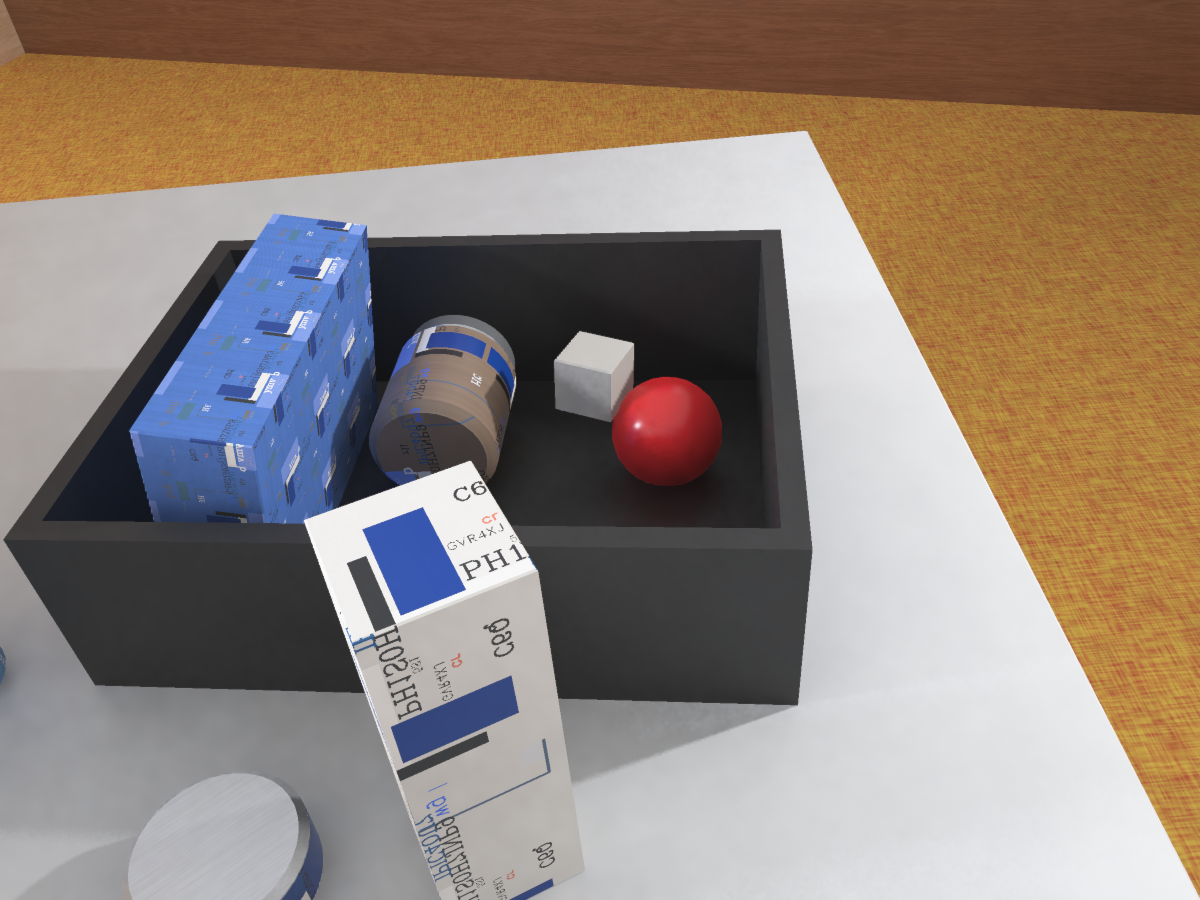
nearer item, the box @ (268, 385) vs the block @ (593, 376): The box.
nearer item, the spot at pixel (580, 550) vs the jar @ (445, 401): The spot at pixel (580, 550).
nearer item, the spot at pixel (978, 56) vs the spot at pixel (320, 423): The spot at pixel (320, 423).
nearer item, the spot at pixel (387, 452) vs the spot at pixel (36, 345): The spot at pixel (387, 452).
nearer item, the spot at pixel (675, 275) vs the spot at pixel (810, 555): The spot at pixel (810, 555).
spatial distance the spot at pixel (810, 555) to the jar @ (445, 401): 0.26 m.
